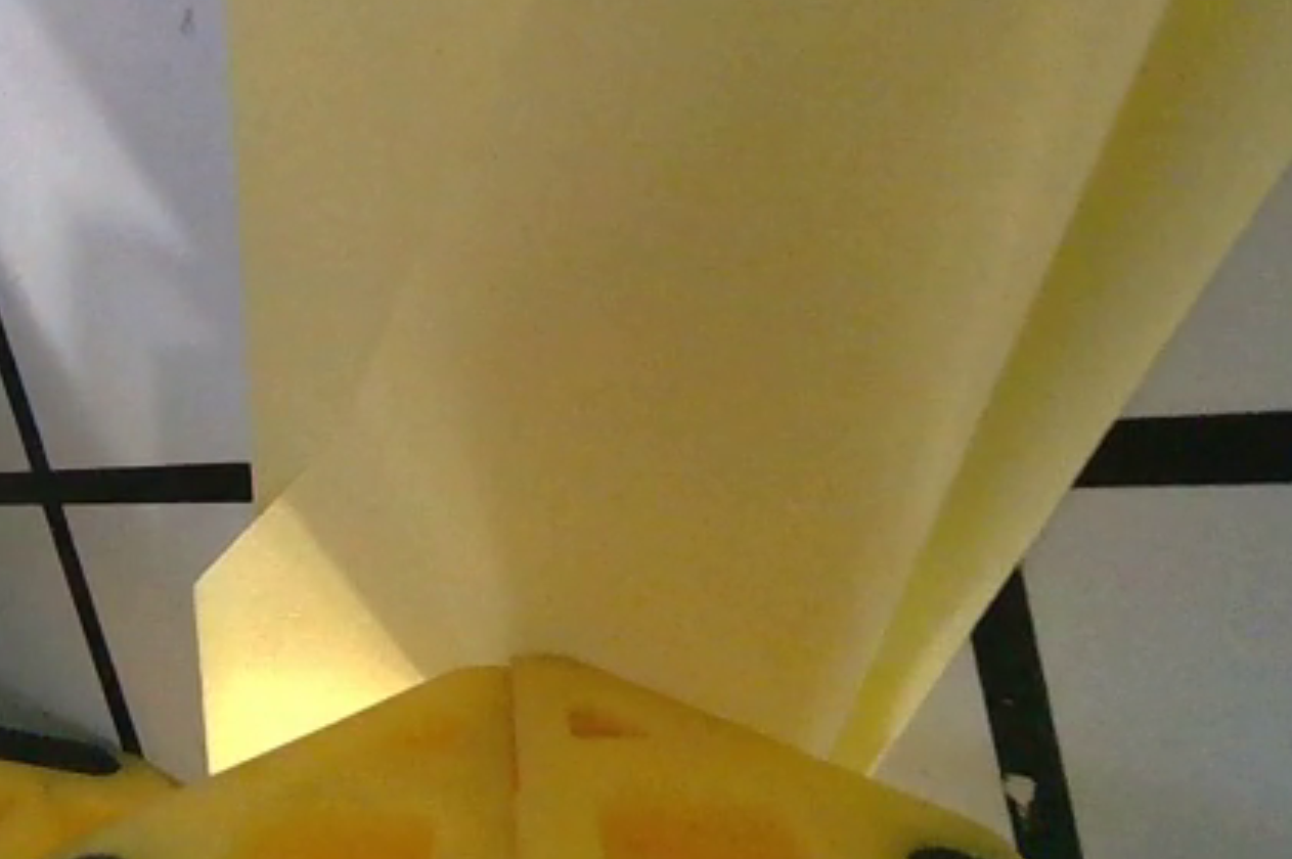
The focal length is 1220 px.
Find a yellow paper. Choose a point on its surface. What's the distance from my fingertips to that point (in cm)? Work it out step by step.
Where the fingertips would meet: pixel (510, 730), depth ≈ 9.3 cm
Yellow paper: pixel (753, 210), depth ≈ 7.2 cm
Ahead = object depth - fingertip depth = 7.2 - 9.3 = -2.1 cm
Right of the fingertips ≈ 1.4 cm
Down from the fingertips ≈ -3.9 cm
Distance = √(ahead² + right² + down²) = √((-2.1)² + 1.4² + (-3.9)²) = 4.6 cm
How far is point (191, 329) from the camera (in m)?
0.11
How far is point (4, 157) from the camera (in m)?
0.12
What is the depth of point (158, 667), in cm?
13.0
